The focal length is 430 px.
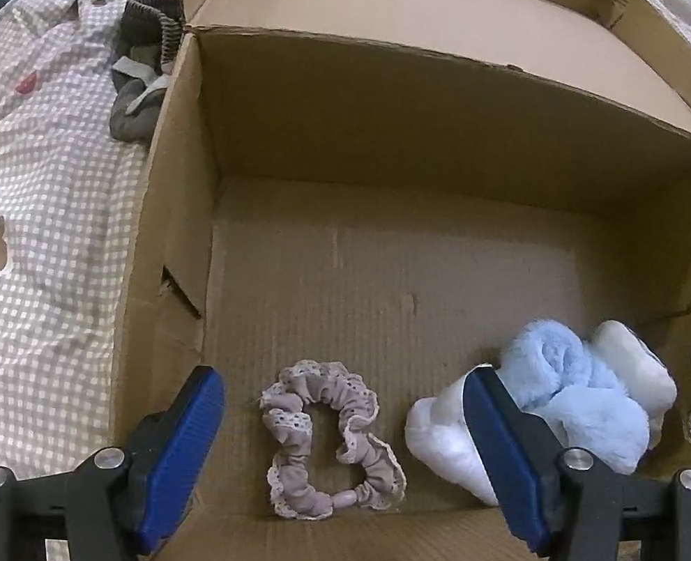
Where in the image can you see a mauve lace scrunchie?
(330,440)

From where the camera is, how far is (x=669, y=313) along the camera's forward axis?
0.703 feet

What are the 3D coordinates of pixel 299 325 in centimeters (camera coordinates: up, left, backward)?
(-2.2, 2.2, -20.8)

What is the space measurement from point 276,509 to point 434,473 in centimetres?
7.7

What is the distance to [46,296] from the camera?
0.20 metres

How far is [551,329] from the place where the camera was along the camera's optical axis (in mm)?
191

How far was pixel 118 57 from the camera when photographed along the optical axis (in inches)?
10.71

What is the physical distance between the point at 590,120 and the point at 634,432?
0.14m

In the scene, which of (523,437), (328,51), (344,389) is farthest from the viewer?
(344,389)

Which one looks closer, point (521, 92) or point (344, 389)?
point (521, 92)

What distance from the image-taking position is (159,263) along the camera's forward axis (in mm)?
124

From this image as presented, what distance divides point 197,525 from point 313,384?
0.08 meters

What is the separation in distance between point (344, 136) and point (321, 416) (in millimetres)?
130

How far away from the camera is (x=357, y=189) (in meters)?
0.23

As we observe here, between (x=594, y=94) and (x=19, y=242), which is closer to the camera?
(x=594, y=94)

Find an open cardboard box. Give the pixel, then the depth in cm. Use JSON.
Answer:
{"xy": [181, 173], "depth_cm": 14.0}

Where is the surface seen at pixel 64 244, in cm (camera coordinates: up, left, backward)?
(1.9, 16.5, -21.2)

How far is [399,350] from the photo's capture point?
212mm

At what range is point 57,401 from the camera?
6.96 inches
